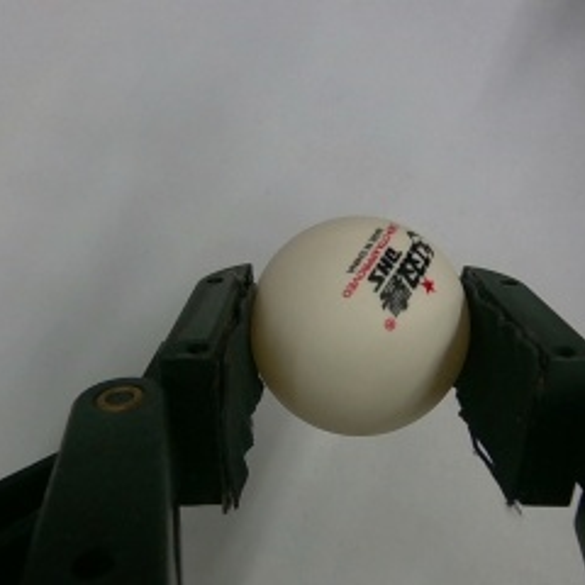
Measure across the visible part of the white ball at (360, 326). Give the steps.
True size ≈ 3.4 cm
Endpoints: (252, 326), (469, 326)
Apparent size = 469 - 252 = 217 px
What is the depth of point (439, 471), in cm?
17.3
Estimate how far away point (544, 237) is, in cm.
19.5
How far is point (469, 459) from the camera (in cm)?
17.4
